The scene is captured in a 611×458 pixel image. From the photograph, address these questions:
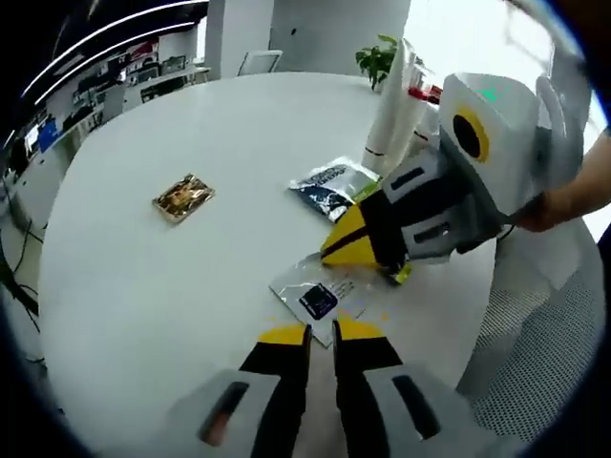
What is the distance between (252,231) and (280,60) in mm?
3729

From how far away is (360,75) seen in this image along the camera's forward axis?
2.043 meters

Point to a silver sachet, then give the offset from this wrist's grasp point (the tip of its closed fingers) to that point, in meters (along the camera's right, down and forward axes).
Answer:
(320, 291), offset (0.010, -0.001, 0.028)

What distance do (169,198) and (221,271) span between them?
0.121 metres

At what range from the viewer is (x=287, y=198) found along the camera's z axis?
0.213 metres

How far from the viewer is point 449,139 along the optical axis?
0.304 feet

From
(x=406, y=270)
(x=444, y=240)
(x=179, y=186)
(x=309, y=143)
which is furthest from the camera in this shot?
(x=309, y=143)

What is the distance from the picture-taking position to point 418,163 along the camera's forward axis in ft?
0.410

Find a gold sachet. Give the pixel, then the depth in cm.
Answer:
[183, 197], 19.6 cm

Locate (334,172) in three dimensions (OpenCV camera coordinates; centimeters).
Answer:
(3.1, -7.1, 24.9)

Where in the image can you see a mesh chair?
(535, 364)

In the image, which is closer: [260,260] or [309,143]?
[260,260]

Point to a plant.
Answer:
[379,59]

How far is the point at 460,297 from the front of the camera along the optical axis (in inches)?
6.22

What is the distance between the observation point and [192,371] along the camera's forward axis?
97 mm

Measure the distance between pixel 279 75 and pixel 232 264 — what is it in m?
1.010

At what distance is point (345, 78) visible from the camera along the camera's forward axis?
3.160 feet

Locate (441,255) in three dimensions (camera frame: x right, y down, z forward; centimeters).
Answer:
(8.1, 1.7, 10.5)

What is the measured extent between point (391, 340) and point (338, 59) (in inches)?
121.70

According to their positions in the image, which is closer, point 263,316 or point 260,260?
point 263,316

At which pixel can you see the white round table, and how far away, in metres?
(172, 305), 0.124 metres

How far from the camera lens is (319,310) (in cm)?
14.2
